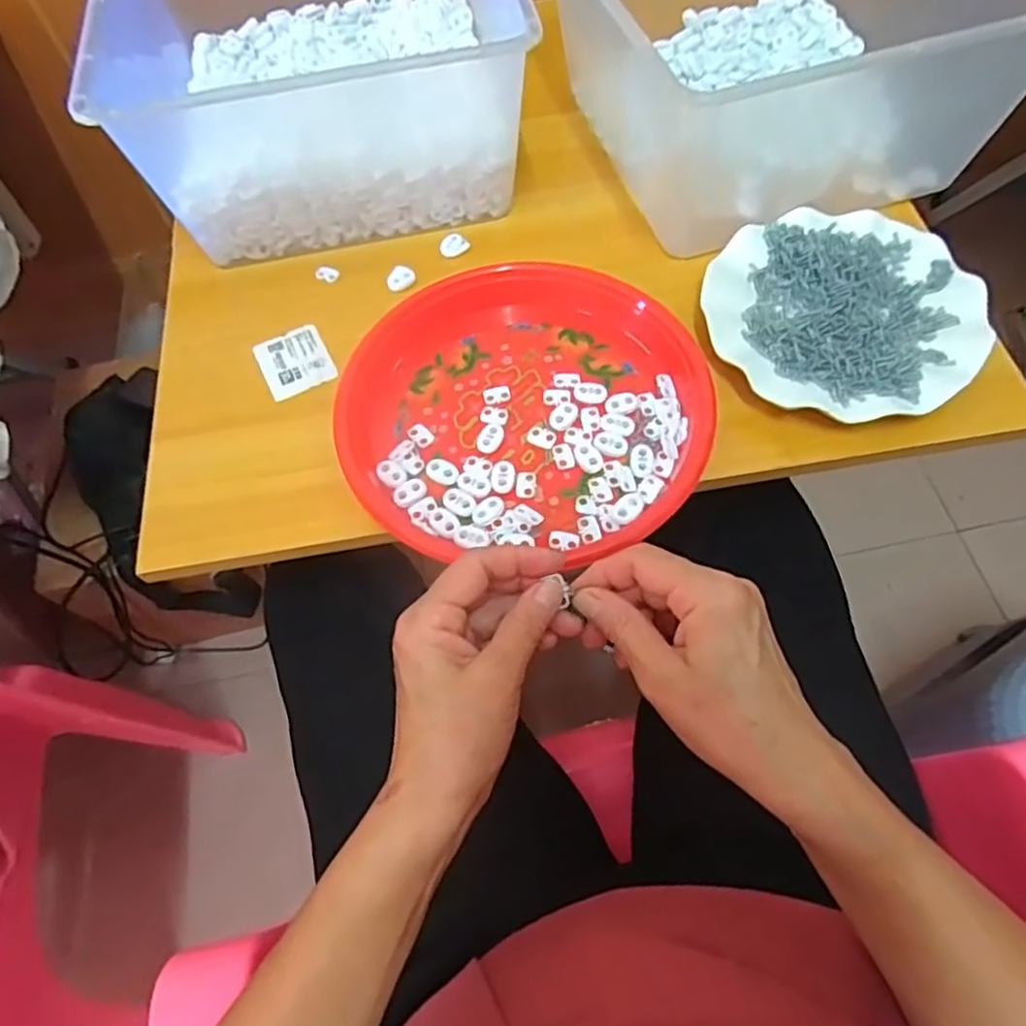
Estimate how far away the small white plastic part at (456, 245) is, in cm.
54.8
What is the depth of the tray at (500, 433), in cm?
46.4
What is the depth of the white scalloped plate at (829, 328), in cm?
48.1
